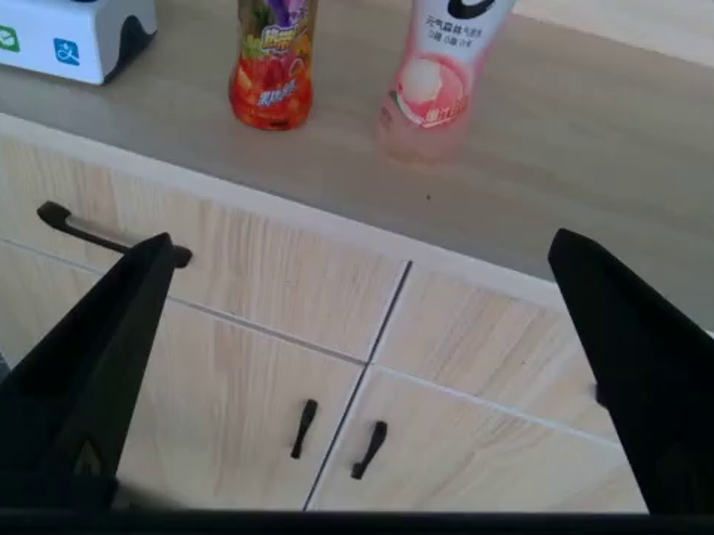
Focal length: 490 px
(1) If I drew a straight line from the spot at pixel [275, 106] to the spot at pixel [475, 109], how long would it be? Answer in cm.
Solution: roughly 20.0 centimetres
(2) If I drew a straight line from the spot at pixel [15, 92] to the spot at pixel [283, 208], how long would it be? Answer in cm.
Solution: roughly 21.9 centimetres
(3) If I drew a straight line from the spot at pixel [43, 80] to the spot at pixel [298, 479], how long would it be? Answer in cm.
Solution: roughly 59.0 centimetres
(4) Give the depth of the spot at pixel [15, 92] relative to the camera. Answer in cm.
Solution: roughly 34.0 centimetres
